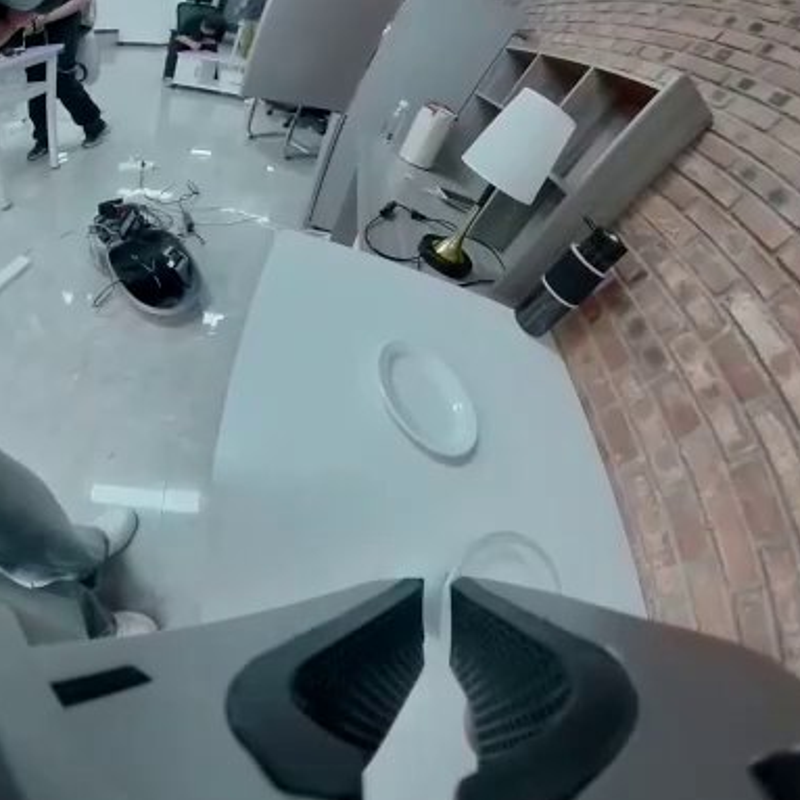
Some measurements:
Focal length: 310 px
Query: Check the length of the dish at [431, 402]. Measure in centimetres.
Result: 17.7
